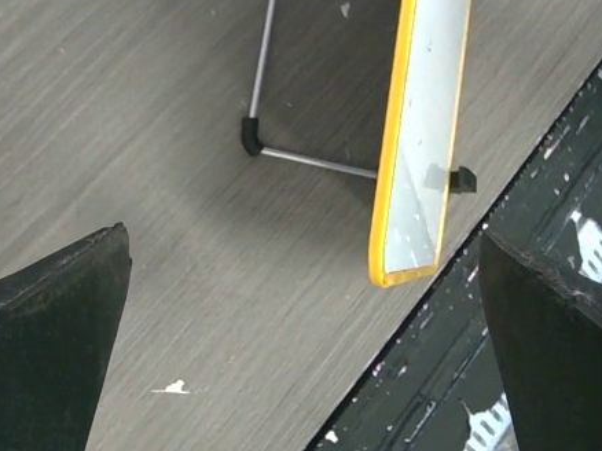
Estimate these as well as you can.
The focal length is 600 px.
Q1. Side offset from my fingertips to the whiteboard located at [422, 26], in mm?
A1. right: 49 mm

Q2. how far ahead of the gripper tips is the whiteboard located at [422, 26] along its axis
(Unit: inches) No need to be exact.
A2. around 5 in

